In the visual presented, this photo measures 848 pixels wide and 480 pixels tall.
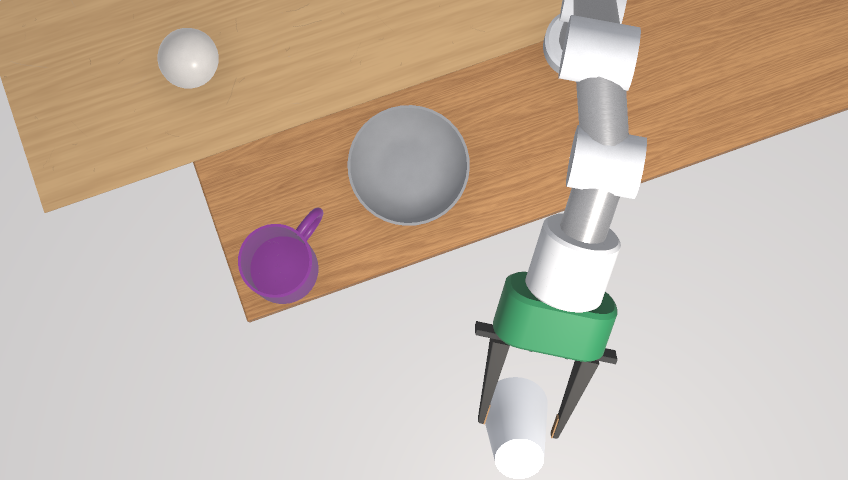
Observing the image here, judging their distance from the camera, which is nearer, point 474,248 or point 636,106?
point 636,106

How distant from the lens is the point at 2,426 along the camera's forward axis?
2170 millimetres

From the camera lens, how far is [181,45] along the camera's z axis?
5.087 feet

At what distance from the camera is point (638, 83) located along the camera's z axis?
161.4 centimetres

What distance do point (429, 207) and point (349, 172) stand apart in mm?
97

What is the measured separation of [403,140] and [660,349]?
74.8 centimetres

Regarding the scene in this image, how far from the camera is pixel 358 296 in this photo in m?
2.19

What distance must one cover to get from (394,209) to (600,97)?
0.43 m

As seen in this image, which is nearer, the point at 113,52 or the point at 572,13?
the point at 572,13

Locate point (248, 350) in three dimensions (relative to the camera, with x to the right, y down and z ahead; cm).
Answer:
(-26.8, 16.8, 218.3)

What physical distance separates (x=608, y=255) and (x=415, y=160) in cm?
40.1

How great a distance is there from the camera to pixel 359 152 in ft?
5.20

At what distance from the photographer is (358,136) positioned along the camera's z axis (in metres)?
1.57

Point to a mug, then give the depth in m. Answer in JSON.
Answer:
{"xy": [280, 260], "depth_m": 1.587}

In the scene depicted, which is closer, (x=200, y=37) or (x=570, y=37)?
(x=570, y=37)

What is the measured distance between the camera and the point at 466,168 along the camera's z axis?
1.57m

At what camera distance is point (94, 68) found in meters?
1.61

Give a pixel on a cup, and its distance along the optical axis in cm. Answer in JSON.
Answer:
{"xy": [517, 427], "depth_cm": 133.8}

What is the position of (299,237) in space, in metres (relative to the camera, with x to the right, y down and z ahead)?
(-0.133, -0.003, 1.530)
